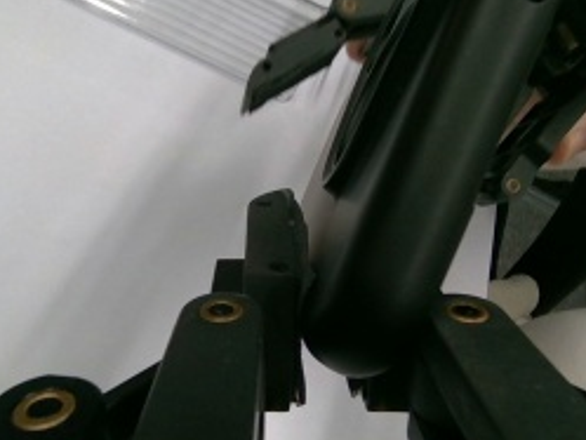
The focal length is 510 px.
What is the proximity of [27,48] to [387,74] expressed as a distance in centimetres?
27.8

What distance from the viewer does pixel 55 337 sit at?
218 millimetres

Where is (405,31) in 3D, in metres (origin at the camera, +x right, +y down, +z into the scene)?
(0.018, -0.030, 0.081)

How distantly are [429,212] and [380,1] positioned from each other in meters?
0.126

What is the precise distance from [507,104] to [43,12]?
1.038 feet

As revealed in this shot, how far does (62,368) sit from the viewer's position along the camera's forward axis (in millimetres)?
213

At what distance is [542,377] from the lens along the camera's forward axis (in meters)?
0.064

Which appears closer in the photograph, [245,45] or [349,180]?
[349,180]

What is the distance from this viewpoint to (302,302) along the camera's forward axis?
8.8 cm

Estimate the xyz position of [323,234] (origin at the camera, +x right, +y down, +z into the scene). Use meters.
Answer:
(0.006, 0.003, 0.095)

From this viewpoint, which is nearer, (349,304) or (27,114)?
(349,304)

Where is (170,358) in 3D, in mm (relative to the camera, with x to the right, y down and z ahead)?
(-16, 18, 67)

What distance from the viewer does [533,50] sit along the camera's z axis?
7.5cm

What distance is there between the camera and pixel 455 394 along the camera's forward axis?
6.7cm

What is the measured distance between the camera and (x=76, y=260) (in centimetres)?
23.9

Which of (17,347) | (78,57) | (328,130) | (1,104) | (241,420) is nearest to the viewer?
(241,420)

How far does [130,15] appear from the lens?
12.95 inches

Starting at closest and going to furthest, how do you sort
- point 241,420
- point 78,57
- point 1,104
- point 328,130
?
point 241,420, point 1,104, point 78,57, point 328,130

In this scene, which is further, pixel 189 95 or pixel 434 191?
pixel 189 95

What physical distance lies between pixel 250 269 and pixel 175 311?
0.164 meters

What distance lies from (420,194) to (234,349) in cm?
3.4

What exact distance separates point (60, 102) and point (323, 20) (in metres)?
0.176

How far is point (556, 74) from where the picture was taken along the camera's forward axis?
0.178 m
